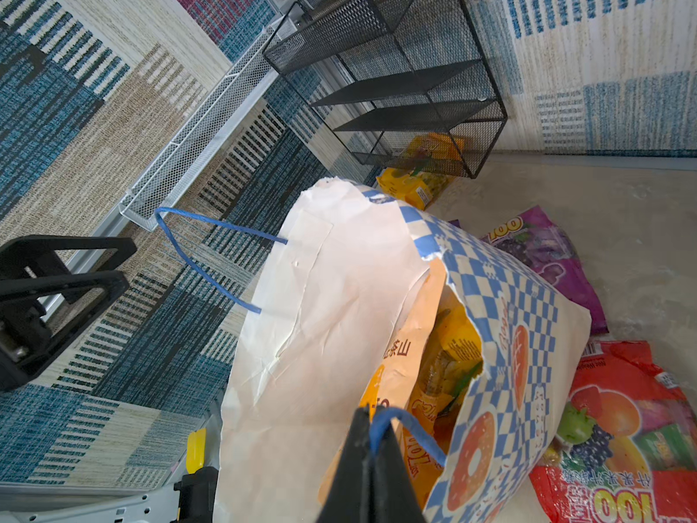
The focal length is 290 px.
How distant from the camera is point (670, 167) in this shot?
379 mm

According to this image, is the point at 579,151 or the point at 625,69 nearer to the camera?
the point at 625,69

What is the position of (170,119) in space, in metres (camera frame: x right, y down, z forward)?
(-0.342, -0.260, 0.595)

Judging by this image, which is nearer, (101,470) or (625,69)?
(625,69)

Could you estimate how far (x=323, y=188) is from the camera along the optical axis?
0.289 m

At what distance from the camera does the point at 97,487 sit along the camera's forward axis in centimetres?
69.2

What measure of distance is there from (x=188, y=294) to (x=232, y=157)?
1.007 ft

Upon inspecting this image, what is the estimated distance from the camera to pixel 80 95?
0.520m

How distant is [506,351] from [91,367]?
783 mm

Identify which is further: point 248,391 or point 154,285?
point 154,285

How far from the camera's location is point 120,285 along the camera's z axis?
0.239 metres

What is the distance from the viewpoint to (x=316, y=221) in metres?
0.311

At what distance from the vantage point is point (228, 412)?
32.9 centimetres

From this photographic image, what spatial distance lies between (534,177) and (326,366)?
18.12 inches

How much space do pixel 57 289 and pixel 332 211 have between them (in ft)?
0.679

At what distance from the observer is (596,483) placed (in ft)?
0.803

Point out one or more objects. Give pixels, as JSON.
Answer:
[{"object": "blue cord handle", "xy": [380, 425]}]

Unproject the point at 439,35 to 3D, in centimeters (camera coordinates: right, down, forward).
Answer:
(15.5, -35.7, 48.2)
